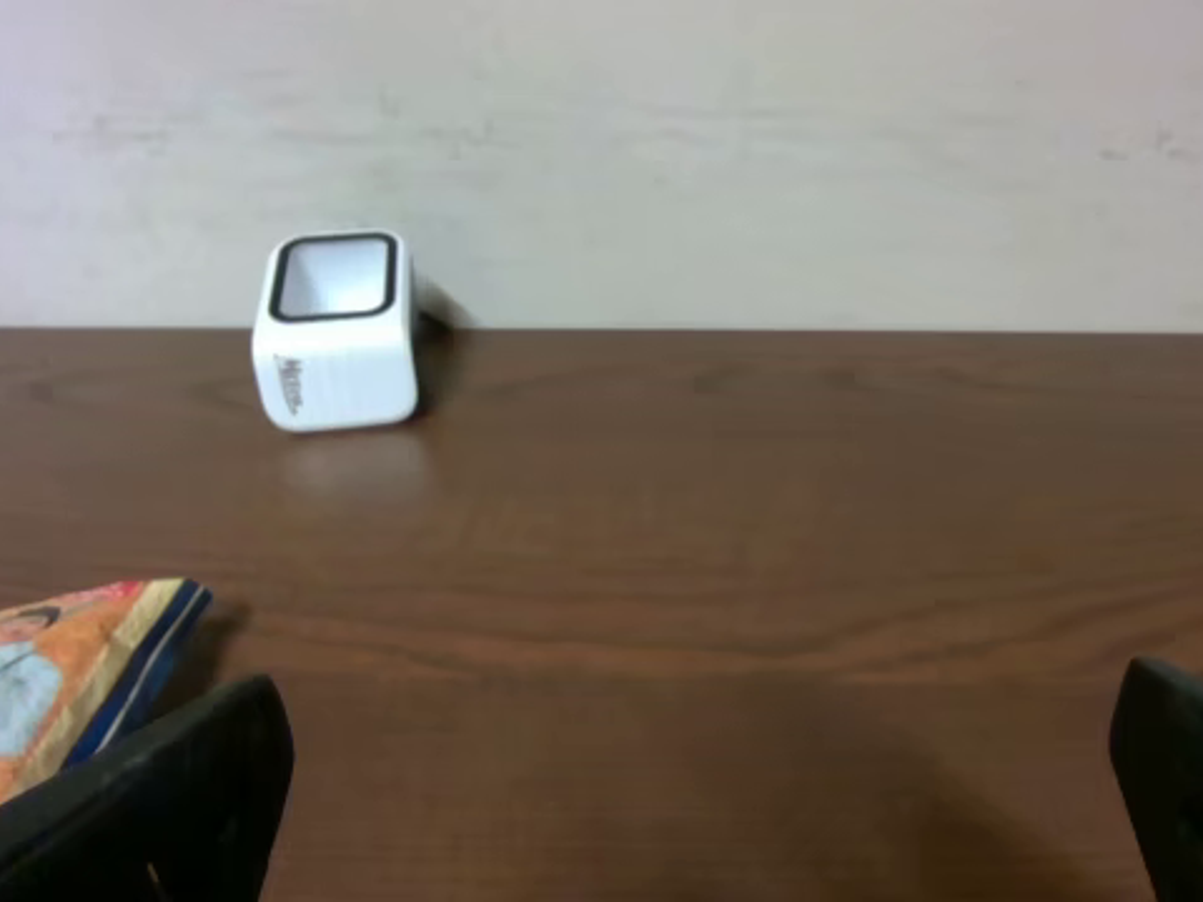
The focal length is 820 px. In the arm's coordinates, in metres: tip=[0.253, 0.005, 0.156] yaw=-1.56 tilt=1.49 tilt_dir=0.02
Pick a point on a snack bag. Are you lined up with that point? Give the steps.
Snack bag: at (28, 685)
Going straight down, the gripper lands: below the image
Offset right in the image ≈ -0.205 m
Offset up in the image ≈ 0.112 m
Image right, in the arm's axes = (cos(yaw), sin(yaw)) = (cos(-1.56), sin(-1.56)) = (0.011, -1.000)
Image up, in the arm's axes = (-sin(yaw), cos(yaw)) = (1.000, 0.011)
Move = offset right × image right + offset up × image up = -0.205 × (0.011, -1.000) + 0.112 × (1.000, 0.011) = (0.110, 0.206) m
New position = tip + move = (0.253, 0.005) + (0.110, 0.206) = (0.363, 0.211) m
Distance to move = √(0.110² + 0.206²) = 0.234 m
Lined up (within 0.02 m)? 0.234 ≥ 0.02, so no
